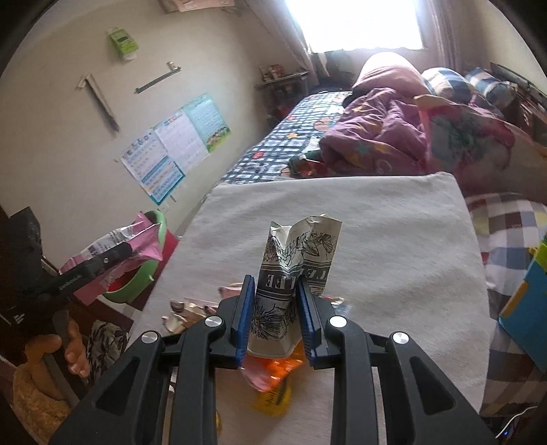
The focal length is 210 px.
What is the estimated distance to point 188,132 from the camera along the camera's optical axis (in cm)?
176.3

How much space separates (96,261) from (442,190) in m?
0.492

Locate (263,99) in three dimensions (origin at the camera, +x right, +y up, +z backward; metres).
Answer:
(-0.143, 1.841, -2.551)

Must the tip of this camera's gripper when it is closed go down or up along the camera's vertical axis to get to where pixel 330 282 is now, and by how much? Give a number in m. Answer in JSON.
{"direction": "down", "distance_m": 0.030}

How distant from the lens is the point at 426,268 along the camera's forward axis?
21.3 centimetres

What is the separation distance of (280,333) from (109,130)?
1.829 metres

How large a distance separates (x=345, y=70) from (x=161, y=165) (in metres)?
2.411

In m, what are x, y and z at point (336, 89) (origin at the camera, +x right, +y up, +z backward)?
(0.744, 1.671, -2.011)

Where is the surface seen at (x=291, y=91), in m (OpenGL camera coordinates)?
(0.246, 1.920, -2.434)

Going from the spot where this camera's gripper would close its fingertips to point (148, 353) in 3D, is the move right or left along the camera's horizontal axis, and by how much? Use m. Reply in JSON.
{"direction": "left", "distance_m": 0.046}

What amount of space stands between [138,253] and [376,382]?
30.3 cm

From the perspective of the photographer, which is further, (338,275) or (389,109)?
(389,109)

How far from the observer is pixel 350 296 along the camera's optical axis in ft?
0.769

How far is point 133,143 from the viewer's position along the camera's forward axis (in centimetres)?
132.8

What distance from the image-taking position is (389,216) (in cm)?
28.5

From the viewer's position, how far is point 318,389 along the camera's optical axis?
17.4cm

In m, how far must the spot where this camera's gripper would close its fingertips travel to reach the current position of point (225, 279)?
0.207

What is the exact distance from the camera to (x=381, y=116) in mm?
871

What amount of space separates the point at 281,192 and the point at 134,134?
1638mm

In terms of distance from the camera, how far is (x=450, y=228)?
22.9cm

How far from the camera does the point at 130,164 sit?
4.445 feet

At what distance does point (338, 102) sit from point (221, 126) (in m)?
1.269

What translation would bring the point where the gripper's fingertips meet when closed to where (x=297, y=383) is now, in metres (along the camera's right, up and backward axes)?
(0.025, -0.132, -0.057)

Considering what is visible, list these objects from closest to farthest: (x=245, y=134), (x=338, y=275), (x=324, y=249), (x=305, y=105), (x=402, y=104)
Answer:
1. (x=324, y=249)
2. (x=338, y=275)
3. (x=402, y=104)
4. (x=305, y=105)
5. (x=245, y=134)

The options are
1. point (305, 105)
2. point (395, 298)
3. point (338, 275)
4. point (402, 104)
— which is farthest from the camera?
point (305, 105)

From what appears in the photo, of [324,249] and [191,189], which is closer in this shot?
[324,249]

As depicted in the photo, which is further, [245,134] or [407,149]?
[245,134]
